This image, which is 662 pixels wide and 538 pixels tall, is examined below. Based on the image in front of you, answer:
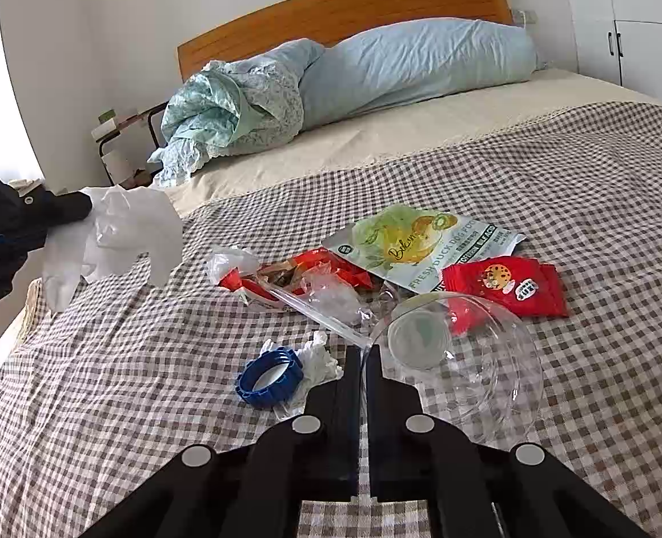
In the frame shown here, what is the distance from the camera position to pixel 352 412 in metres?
0.090

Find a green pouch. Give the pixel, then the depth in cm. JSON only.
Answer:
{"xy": [417, 244], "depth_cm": 34.1}

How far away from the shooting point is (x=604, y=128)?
18.07 inches

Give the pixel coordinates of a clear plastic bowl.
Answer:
(460, 367)

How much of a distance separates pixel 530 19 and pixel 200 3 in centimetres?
178.7

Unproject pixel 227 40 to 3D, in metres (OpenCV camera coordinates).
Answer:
(-0.561, -1.167, 1.480)

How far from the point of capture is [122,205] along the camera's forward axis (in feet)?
0.544

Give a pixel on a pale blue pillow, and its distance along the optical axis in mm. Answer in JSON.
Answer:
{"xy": [412, 64], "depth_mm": 933}

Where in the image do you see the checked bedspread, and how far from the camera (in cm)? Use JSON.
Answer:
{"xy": [652, 241], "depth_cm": 23.2}

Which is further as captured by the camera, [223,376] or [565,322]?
[223,376]

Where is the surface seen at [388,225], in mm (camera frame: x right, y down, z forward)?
(61, -46, 369)

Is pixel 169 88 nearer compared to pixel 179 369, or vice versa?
pixel 179 369

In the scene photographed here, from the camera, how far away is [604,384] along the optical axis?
16.4 centimetres

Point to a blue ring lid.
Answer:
[270,377]

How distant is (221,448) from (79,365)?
255 mm

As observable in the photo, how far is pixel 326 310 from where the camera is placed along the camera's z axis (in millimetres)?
279

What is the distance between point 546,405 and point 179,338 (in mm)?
320

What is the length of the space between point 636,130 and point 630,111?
40 mm

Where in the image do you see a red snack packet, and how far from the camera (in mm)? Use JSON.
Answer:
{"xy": [503, 284], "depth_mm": 247}

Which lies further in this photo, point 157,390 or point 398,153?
point 398,153

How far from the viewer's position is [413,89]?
3.194ft

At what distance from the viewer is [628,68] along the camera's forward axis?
97.0cm

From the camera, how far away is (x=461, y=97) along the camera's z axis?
0.922 m
